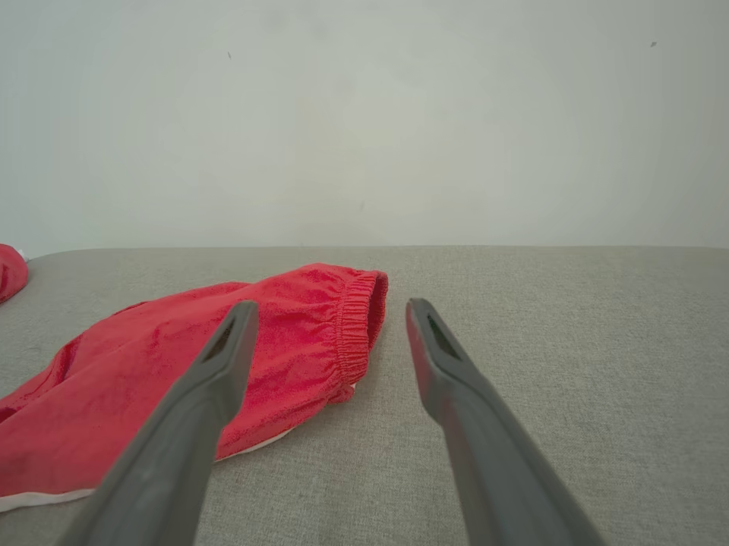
Of the point at (183, 353) and the point at (41, 177), the one nearer the lens is the point at (183, 353).
Of the point at (482, 142) and the point at (474, 393), the one nearer the lens is the point at (474, 393).
Along the camera's viewing axis, the point at (582, 180) is 21.5 inches out.
The depth of the point at (281, 47) is 21.8 inches.
The depth at the point at (339, 51) is 21.4 inches.
